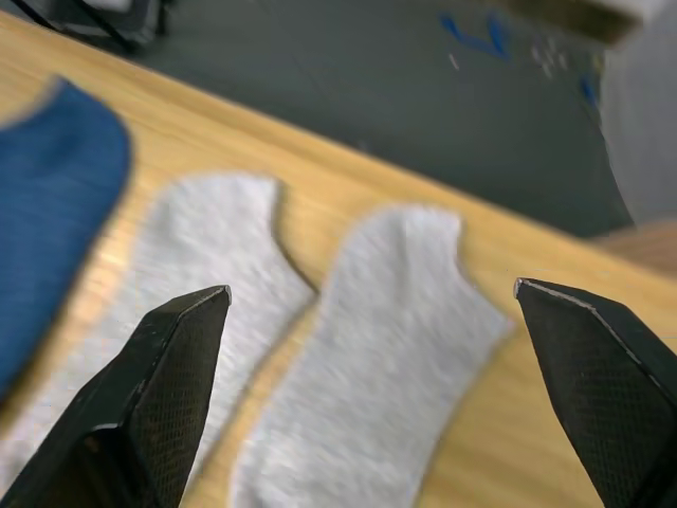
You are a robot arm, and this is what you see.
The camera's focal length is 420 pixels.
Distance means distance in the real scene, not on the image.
The vector from point [261, 233] to point [178, 412] has a length of 0.15 metres.
Point [509, 338] lies at a distance from point [319, 387] of about 0.10 metres.
Of point [450, 197] and point [350, 476], the camera is closer to point [350, 476].
Seen from the camera, point [282, 485] lies at a depth of 0.19 metres.
The camera is separated from point [509, 338] by 0.21 metres.
When point [319, 387] and point [178, 412] are compared by camera distance, the farther is point [319, 387].
The actual distance between point [450, 197] and point [350, 476] is close to 0.15 metres.
Point [261, 233] is at a depth of 0.22 metres.
